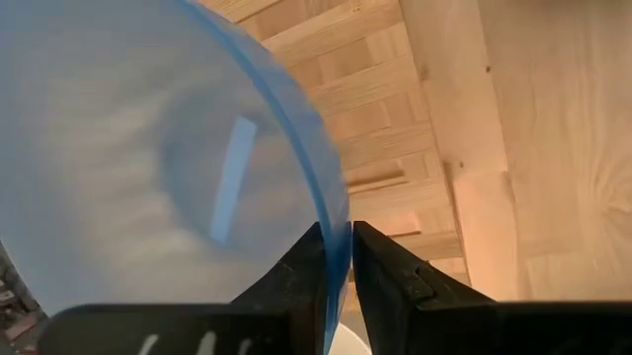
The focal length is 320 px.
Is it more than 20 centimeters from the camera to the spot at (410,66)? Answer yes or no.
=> No.
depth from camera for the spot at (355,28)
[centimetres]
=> 12.8 centimeters.
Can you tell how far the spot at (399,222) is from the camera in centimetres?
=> 15.3 centimeters.
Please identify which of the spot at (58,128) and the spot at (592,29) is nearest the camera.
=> The spot at (58,128).
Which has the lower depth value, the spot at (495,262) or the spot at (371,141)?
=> The spot at (371,141).
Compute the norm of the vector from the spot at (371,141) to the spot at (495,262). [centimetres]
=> 25.2 centimeters.
